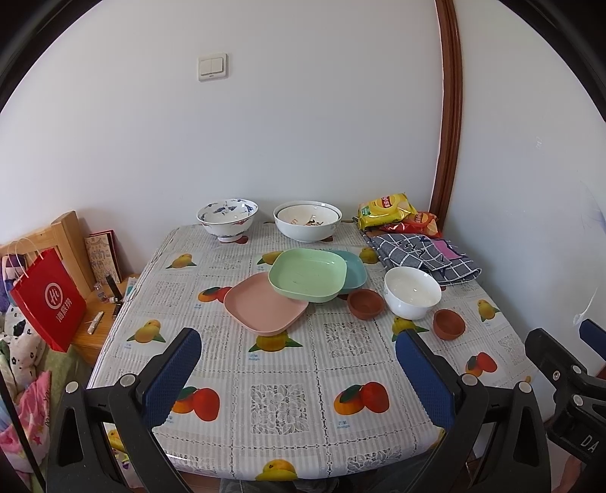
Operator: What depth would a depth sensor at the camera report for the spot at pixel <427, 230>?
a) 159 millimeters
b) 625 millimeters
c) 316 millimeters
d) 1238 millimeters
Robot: b
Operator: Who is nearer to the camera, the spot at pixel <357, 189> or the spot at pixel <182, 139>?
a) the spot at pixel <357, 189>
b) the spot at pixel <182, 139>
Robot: b
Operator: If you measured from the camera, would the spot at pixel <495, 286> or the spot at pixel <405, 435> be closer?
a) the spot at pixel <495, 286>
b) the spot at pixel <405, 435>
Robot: b
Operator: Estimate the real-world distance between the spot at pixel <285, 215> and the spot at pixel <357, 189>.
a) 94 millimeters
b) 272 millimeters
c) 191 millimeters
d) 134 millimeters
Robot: b
